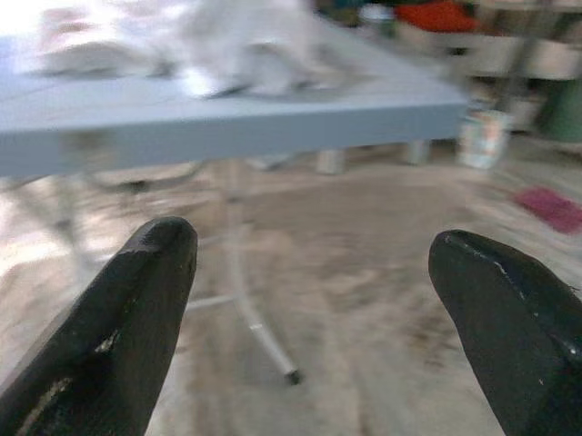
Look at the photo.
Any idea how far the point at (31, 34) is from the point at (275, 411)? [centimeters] 79.5 cm
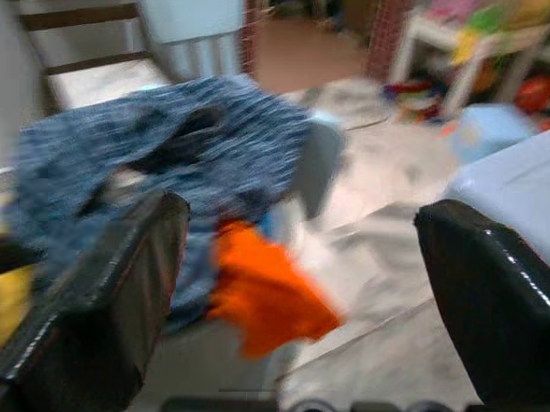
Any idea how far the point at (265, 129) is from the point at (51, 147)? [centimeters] 26.8 cm
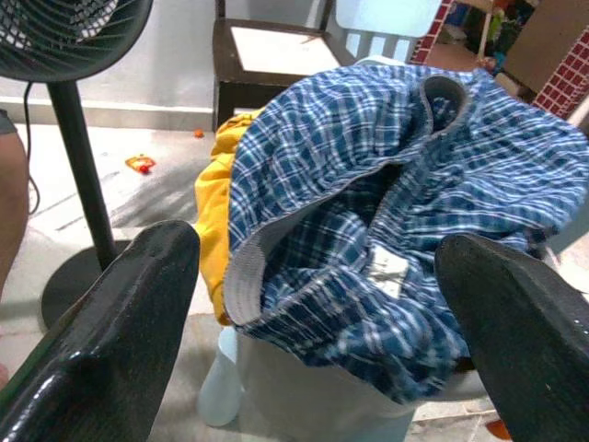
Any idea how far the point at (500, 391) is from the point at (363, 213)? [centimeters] 22.9 cm
